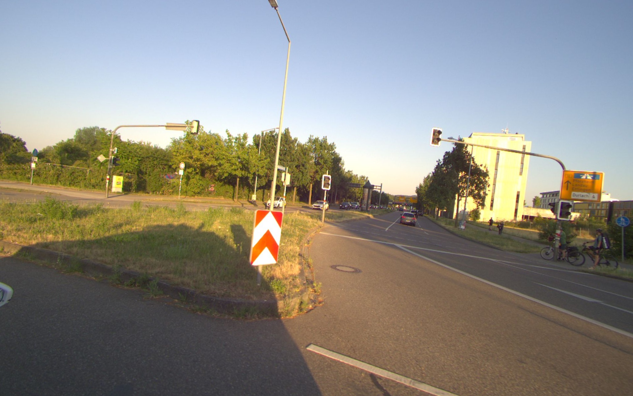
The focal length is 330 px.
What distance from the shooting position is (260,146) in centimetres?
4365

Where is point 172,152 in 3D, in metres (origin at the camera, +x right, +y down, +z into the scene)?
(-16.50, -5.93, 36.96)

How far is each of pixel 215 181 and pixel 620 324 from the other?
43189 millimetres

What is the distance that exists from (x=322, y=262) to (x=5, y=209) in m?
8.94

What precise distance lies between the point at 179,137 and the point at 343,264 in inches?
1391

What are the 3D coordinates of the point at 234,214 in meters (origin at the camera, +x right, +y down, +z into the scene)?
(-4.14, 0.34, 16.24)

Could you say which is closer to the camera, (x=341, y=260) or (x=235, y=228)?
(x=341, y=260)

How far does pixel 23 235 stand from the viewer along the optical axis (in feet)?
20.4

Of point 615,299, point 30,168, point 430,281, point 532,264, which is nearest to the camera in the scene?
point 430,281

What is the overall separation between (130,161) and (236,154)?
35.8 ft

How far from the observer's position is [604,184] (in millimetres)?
16128

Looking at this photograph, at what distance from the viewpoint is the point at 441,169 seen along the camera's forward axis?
42.5 metres

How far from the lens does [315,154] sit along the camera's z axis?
64063mm

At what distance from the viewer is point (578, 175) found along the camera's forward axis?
16.7 meters

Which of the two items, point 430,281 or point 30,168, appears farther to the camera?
point 30,168

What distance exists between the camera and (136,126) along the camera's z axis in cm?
2395

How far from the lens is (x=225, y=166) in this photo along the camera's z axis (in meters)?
37.7

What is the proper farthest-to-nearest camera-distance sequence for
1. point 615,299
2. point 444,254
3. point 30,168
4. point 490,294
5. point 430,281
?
point 30,168 > point 444,254 > point 615,299 > point 430,281 > point 490,294

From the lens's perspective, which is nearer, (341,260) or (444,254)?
(341,260)

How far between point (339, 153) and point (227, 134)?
31709mm

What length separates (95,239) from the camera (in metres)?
6.53

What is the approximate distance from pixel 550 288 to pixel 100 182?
3572cm

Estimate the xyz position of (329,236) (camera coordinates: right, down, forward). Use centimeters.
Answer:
(55, 131, 1515)
